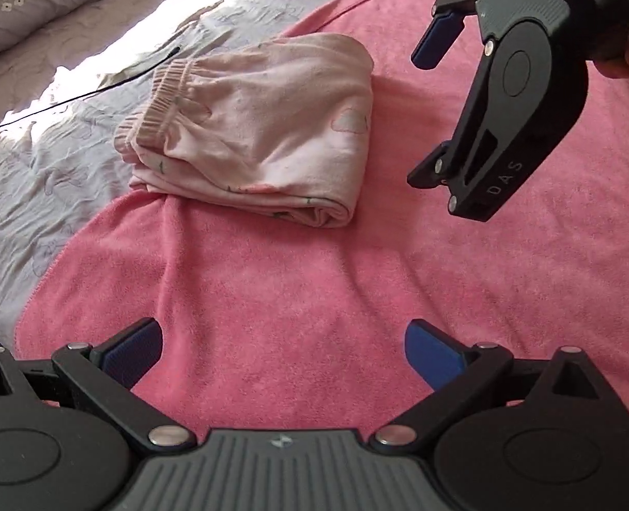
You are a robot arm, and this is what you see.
Input: Relative to the spot at (170, 115), how far back does the spot at (598, 148) sit? Tell me briefly.
Output: Looks like 4.8 cm.
Input: Relative to the spot at (260, 288), how far back does the spot at (550, 161) sit? Tell me briefly.
Output: Looks like 6.4 cm.
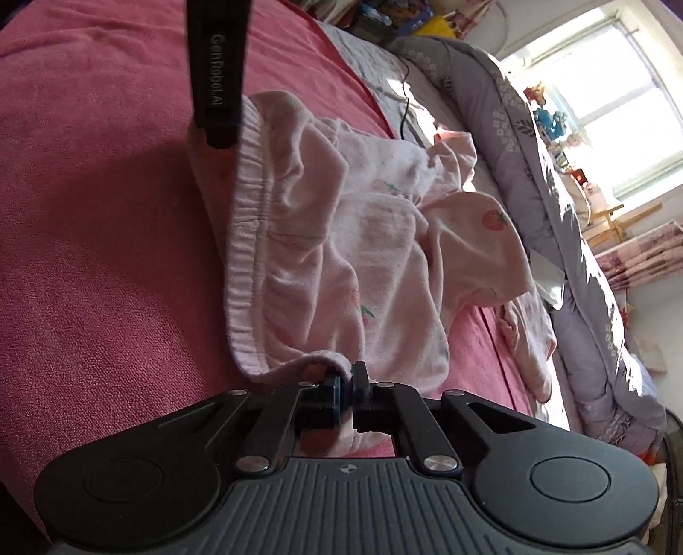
Input: Relative to the spot at (585, 364), how far back does the spot at (593, 131) sit? Tell me briefly.
Output: Looks like 117.5 cm.
Input: Relative to the spot at (219, 174), how far back does the spot at (531, 91) sit? Tell me briefly.
Output: Looks like 187.0 cm.
